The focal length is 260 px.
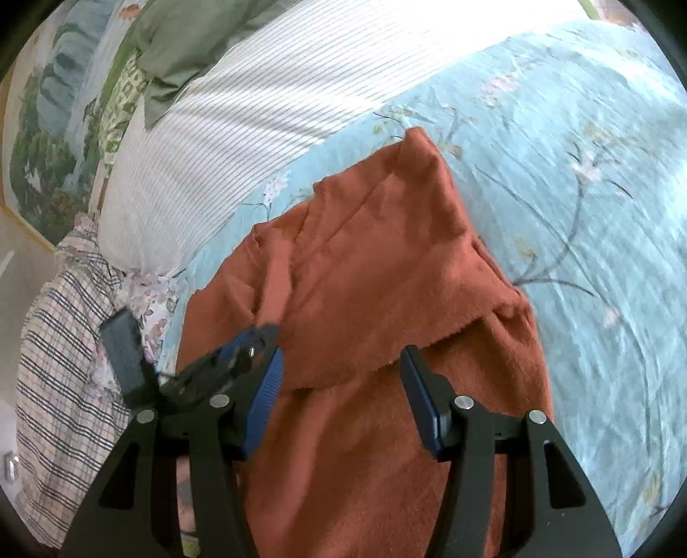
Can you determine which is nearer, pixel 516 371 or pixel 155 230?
pixel 516 371

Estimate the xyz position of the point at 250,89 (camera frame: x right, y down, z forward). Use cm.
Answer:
(-15.0, -32.4, 33.6)

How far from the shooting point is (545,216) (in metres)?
0.13

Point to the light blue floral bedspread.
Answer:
(579,180)

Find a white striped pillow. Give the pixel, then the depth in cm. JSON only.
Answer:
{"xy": [241, 128], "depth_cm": 38.6}

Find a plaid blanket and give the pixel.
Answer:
(56, 365)

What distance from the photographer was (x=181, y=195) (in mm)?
478

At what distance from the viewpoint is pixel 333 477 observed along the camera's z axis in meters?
0.14

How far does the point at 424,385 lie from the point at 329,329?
134mm

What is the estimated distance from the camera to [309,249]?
0.963 feet

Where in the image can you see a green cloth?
(180, 47)

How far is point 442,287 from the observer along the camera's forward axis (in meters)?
0.14

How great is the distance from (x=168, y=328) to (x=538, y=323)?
74.4 cm

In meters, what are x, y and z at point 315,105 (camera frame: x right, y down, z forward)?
(-0.041, -0.294, 0.364)

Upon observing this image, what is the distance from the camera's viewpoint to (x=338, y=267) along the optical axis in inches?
9.46

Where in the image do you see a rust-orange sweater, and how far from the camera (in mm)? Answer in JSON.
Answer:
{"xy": [369, 274], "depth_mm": 208}

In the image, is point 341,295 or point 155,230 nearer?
point 341,295

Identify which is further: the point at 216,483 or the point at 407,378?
the point at 407,378

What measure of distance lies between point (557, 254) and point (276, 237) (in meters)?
0.31

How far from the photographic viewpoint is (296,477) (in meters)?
0.16

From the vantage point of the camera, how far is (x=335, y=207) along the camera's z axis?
0.933 feet

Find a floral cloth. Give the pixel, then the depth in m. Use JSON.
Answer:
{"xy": [150, 300], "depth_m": 0.634}

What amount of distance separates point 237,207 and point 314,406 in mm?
459
